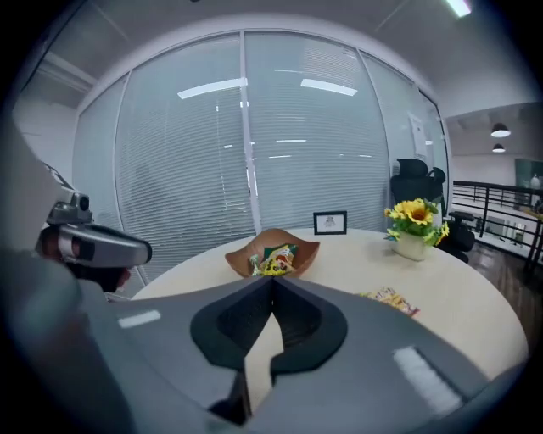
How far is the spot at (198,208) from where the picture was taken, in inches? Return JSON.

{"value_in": 28.7}

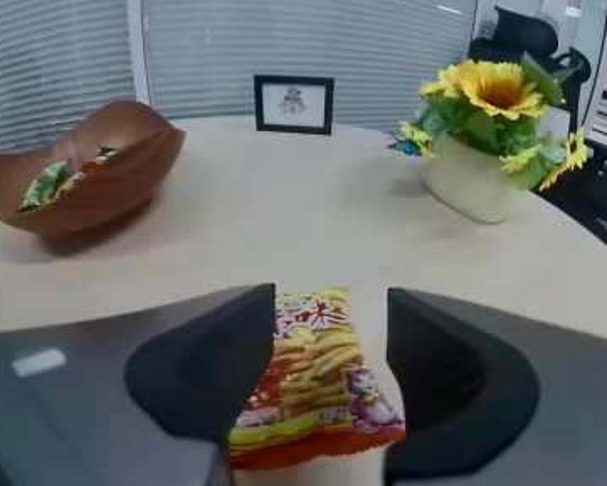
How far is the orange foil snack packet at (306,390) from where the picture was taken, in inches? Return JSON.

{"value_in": 4.6}

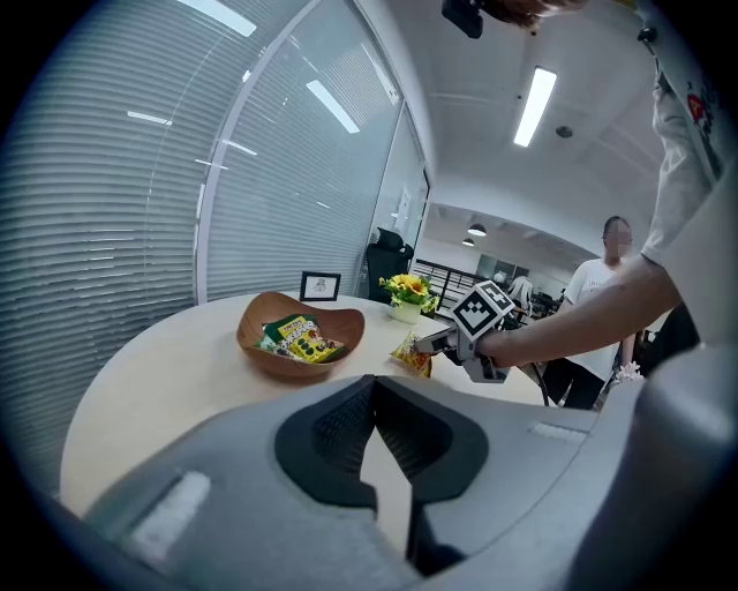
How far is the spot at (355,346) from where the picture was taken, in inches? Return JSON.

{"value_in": 11.8}

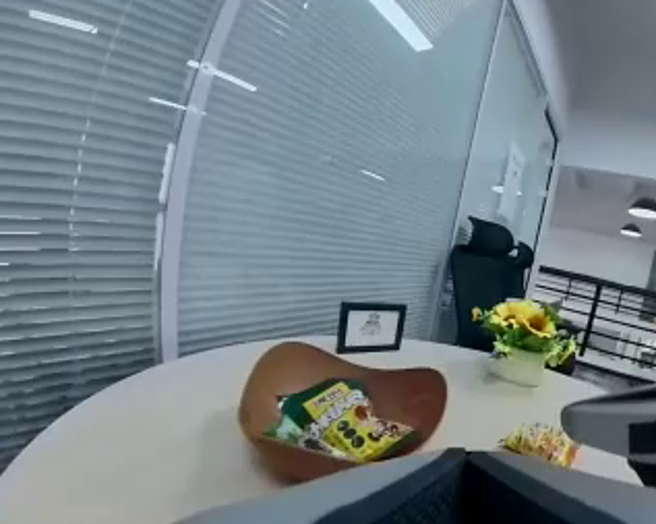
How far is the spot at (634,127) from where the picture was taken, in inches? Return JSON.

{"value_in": 78.7}

